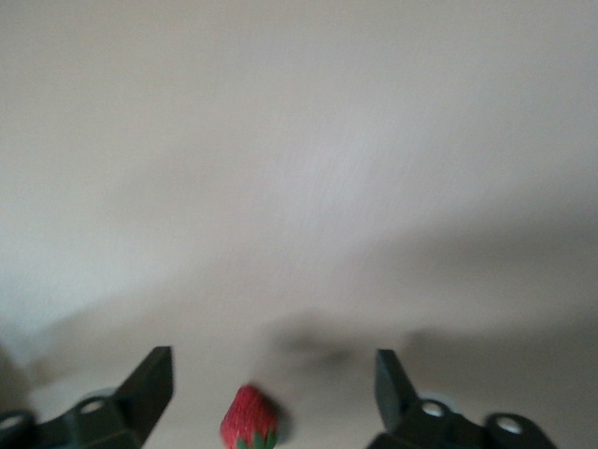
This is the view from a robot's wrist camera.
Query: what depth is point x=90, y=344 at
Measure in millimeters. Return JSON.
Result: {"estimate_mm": 271}
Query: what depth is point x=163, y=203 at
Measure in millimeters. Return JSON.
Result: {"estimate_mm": 237}
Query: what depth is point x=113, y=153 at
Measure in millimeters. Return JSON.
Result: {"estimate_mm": 251}
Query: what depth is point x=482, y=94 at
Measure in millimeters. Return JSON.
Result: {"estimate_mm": 166}
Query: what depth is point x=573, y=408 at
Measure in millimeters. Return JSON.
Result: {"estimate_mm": 161}
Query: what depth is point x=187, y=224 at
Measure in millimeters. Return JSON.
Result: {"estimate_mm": 231}
